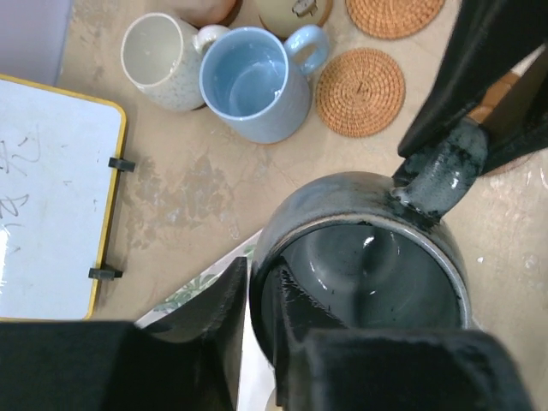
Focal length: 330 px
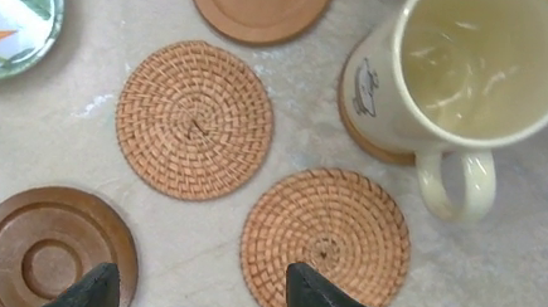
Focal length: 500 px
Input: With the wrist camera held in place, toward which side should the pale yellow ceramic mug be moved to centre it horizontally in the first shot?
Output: right
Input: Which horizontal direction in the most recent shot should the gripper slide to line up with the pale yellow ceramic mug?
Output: right
